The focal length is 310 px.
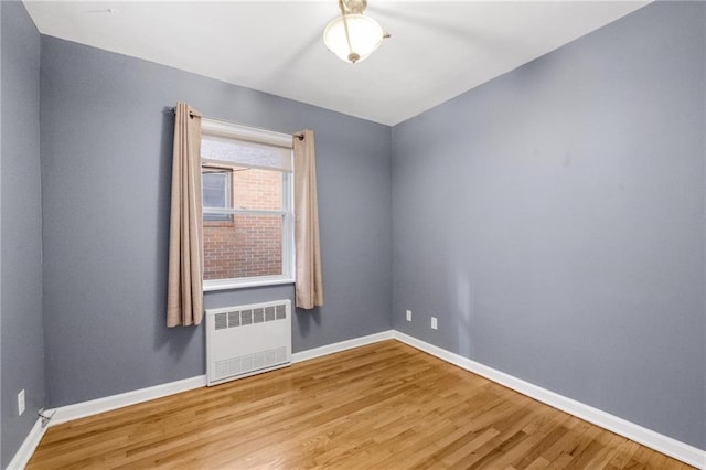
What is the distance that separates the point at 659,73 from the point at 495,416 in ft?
8.06

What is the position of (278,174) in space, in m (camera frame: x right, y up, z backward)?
(-0.80, 0.65, -3.35)

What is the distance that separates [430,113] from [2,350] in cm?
378

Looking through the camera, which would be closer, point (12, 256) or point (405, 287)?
point (12, 256)

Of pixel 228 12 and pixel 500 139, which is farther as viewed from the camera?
pixel 500 139

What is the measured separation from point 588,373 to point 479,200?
159cm

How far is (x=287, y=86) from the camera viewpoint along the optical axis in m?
2.97

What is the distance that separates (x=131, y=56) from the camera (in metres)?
2.45

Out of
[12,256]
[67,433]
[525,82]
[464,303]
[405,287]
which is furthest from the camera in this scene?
[405,287]

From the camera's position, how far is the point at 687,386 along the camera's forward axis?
1.80 m

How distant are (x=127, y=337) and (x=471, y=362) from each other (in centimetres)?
298

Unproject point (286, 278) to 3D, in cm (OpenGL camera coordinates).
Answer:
(-71, -46, -332)

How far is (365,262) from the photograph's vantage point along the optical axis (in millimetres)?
3770

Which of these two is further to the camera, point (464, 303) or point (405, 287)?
point (405, 287)

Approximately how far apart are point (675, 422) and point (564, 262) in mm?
1080

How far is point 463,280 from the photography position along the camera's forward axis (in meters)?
3.10

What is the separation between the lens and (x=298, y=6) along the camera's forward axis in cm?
193

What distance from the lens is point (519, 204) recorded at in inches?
104

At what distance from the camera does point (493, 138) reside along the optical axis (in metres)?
2.84

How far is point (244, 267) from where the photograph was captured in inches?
131

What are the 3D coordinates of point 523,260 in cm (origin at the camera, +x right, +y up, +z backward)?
(143, -22, -262)

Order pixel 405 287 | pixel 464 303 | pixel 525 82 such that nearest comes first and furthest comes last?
pixel 525 82
pixel 464 303
pixel 405 287

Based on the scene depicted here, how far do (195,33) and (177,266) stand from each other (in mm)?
1721
